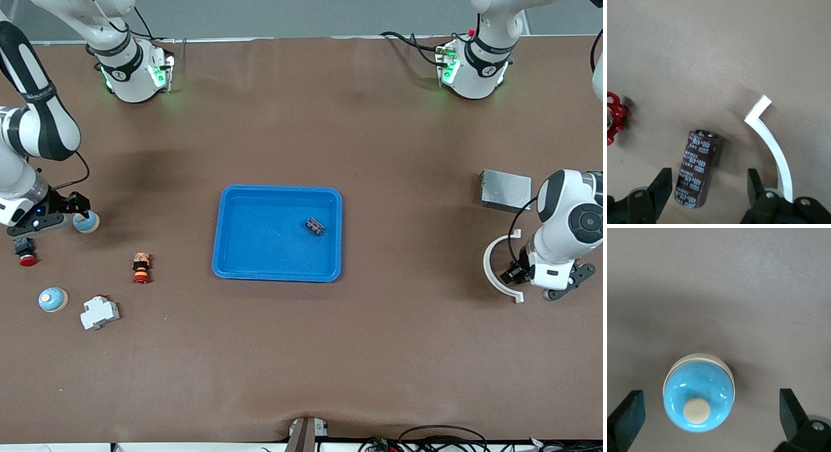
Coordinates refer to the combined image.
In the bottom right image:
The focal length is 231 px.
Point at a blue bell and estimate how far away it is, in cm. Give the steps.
Pixel: (698, 400)
Endpoints: (698, 353), (698, 432)
Apparent span = 432 - 353 = 79 px
Actual span ≈ 6.2 cm
Depth = focal length · actual span / apparent span = 231 · 6.2 / 79 = 18.1 cm
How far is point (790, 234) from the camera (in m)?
0.200
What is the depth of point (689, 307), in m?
0.204
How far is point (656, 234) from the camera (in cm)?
19.6
